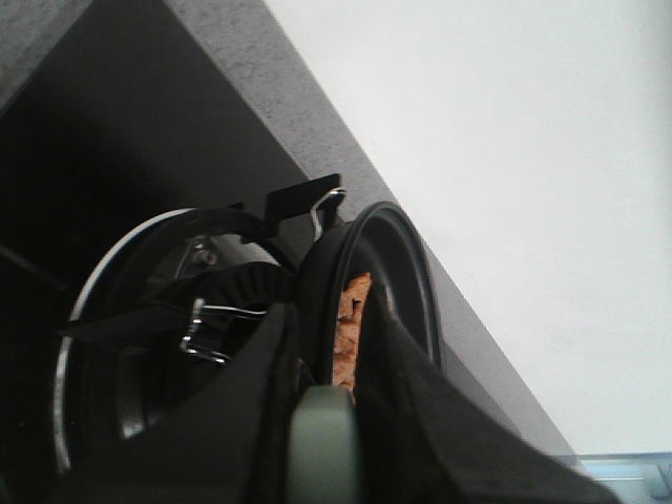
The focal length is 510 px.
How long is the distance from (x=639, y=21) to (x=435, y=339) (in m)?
0.260

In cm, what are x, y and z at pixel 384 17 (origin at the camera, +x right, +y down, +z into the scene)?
(3.6, -15.7, 38.5)

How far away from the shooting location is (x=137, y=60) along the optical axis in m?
0.272

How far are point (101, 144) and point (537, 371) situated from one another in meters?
0.757

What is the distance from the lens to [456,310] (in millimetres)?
636

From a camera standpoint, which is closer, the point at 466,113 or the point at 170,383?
the point at 170,383

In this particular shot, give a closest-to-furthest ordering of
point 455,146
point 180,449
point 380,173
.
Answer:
point 180,449, point 455,146, point 380,173

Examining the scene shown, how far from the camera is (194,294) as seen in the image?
225 millimetres

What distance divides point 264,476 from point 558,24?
386 millimetres

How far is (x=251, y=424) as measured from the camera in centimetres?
6.8

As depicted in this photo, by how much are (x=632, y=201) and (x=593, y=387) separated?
456 mm

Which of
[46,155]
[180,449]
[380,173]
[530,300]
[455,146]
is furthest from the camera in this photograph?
[530,300]

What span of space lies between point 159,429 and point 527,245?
21.77 inches

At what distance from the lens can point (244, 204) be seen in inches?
12.75

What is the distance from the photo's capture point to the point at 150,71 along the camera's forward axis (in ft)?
0.915

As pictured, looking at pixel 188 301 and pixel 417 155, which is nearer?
pixel 188 301

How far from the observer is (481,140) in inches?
18.13

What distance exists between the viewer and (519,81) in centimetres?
40.8

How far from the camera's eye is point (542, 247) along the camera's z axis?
567mm

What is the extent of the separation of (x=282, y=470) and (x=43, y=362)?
0.147m

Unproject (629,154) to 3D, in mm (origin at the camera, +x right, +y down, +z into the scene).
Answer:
(253, -64, 449)

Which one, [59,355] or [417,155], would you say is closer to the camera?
[59,355]

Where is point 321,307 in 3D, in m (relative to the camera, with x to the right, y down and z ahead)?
(-0.006, 0.030, 0.196)
